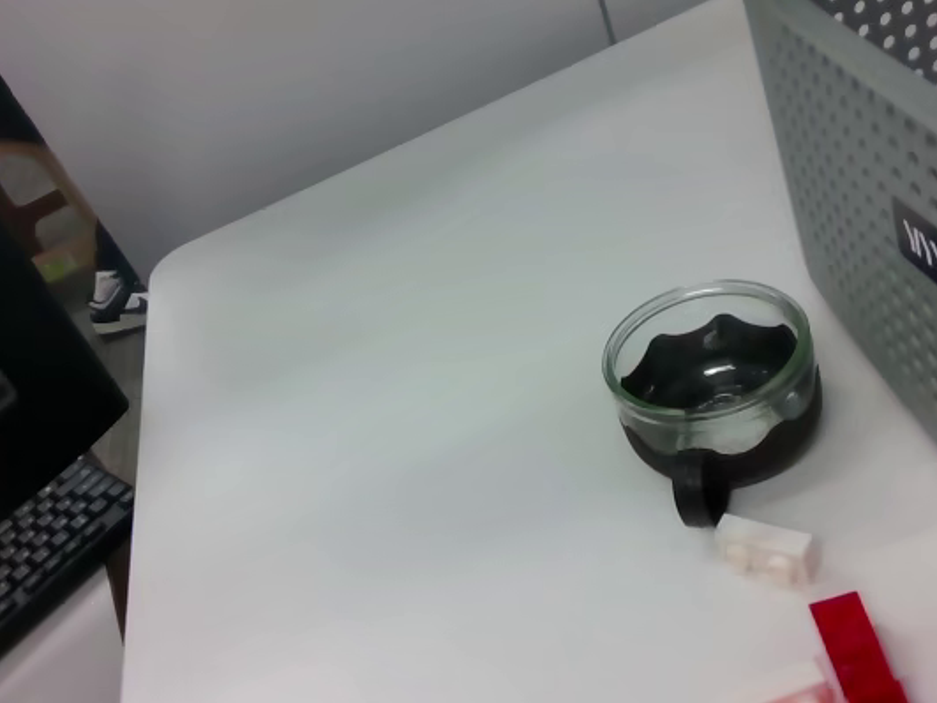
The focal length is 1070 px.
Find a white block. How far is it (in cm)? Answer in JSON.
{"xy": [777, 553], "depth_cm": 35.4}
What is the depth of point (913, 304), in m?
0.33
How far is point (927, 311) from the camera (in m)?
0.32
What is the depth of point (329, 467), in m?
0.49
